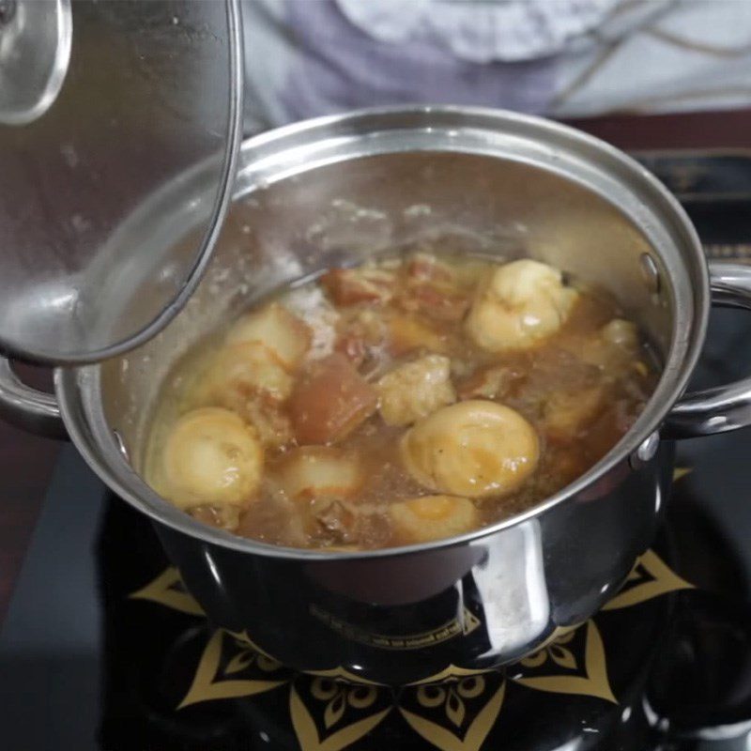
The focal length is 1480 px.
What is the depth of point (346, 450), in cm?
65.4
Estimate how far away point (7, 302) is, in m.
0.524
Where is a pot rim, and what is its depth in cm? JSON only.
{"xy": [646, 424], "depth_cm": 52.0}
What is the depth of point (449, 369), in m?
0.681
